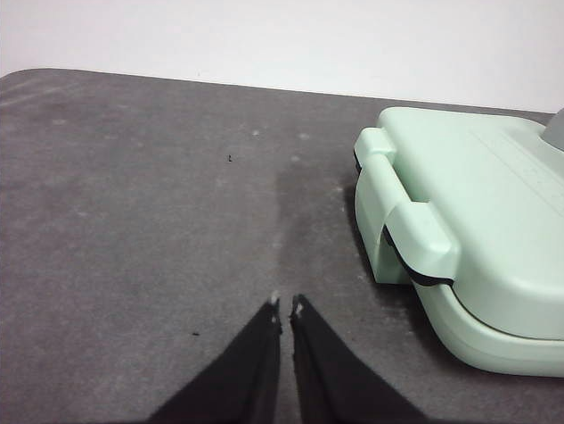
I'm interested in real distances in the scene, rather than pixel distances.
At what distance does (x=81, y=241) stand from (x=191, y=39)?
0.45 meters

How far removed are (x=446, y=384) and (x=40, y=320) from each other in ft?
0.82

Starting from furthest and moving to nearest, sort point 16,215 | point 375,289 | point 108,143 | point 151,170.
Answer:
point 108,143, point 151,170, point 16,215, point 375,289

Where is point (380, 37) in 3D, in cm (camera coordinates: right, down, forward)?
(16.0, -28.5, 66.3)

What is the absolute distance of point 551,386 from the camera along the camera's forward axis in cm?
24.6

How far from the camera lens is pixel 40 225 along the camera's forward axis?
32.8 centimetres

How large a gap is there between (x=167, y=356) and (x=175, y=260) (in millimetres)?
85

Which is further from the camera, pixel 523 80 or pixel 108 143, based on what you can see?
pixel 523 80

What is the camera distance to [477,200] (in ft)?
0.82

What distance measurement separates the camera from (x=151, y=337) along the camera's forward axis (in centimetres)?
24.9

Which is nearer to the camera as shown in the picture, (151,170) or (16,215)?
(16,215)

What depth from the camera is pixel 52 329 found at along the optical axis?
0.25 m

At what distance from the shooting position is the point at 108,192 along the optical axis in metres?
0.38

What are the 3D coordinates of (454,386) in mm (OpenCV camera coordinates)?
(103, 104, 240)

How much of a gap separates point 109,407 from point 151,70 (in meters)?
0.58

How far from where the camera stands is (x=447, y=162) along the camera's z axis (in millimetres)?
294

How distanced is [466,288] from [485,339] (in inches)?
1.08

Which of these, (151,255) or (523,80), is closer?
(151,255)

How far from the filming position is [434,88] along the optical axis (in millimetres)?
714

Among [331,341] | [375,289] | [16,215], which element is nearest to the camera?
[331,341]

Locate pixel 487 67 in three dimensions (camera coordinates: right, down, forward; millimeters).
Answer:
(355, -250, 698)

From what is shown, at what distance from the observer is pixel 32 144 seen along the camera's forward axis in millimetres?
441

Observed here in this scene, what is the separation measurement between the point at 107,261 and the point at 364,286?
191 mm
